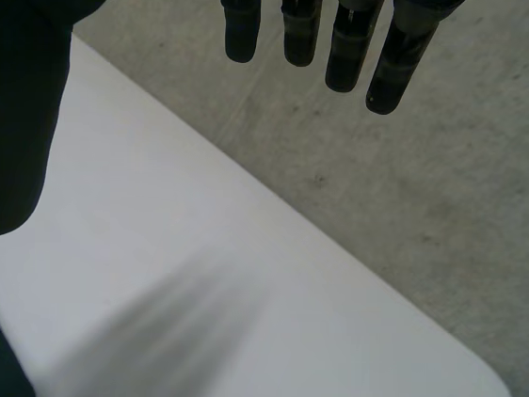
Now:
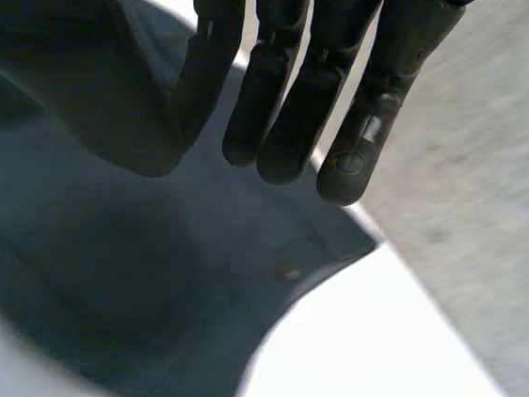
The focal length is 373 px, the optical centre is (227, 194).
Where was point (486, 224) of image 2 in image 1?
[350, 162]
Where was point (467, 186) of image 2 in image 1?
[328, 135]
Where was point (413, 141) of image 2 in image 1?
[277, 108]
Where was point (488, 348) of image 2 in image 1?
[380, 260]
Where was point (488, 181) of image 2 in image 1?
[342, 126]
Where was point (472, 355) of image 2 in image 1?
[370, 270]
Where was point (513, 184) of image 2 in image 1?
[360, 124]
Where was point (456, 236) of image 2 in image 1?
[332, 178]
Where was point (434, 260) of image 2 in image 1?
[322, 203]
